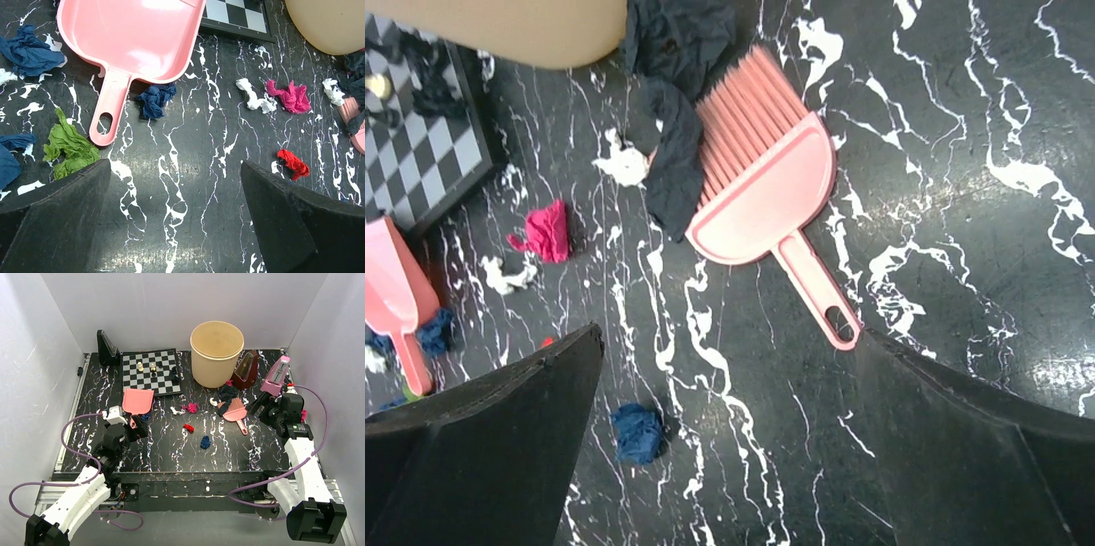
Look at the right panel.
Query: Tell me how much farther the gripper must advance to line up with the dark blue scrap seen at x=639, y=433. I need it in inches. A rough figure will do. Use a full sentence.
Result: The approach-axis offset between the TCP and the dark blue scrap seen at x=639, y=433 is 2 in.
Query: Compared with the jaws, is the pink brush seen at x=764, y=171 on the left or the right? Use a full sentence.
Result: With the gripper as reference, the pink brush seen at x=764, y=171 sits to the right.
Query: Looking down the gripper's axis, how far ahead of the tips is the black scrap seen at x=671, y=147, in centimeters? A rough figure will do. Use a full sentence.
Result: Along the gripper's pointing direction, the black scrap seen at x=671, y=147 lies ahead of the fingertips by 17 cm.
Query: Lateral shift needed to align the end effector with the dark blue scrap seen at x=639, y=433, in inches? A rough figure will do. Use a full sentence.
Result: The lateral offset of the dark blue scrap seen at x=639, y=433 from the gripper fingertips is 3 in left.
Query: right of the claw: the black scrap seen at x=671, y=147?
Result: No.
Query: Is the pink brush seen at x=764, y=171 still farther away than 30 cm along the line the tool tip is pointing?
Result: No.
